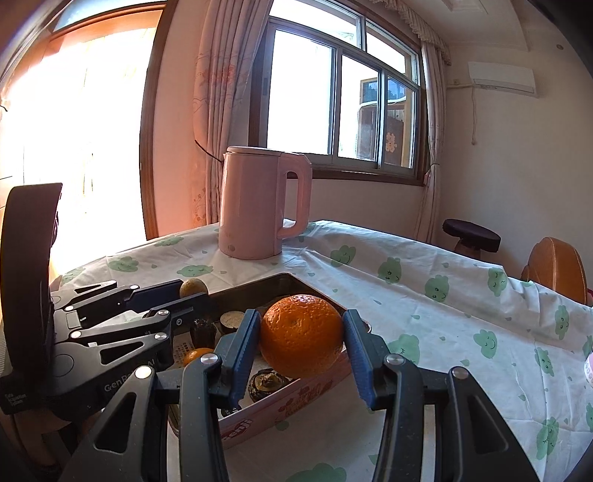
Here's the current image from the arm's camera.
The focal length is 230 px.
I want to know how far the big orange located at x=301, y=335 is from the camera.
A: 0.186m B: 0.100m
B: 0.100m
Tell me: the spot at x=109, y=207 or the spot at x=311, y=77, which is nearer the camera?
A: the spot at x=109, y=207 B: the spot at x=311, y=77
A: the spot at x=109, y=207
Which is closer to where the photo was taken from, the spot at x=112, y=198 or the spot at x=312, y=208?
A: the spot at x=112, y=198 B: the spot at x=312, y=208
A: the spot at x=112, y=198
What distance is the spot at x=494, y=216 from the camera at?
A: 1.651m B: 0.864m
A: 1.651m
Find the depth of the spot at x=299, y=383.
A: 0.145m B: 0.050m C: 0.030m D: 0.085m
A: 0.145m
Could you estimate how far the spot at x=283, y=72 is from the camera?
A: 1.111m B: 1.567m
A: 1.111m
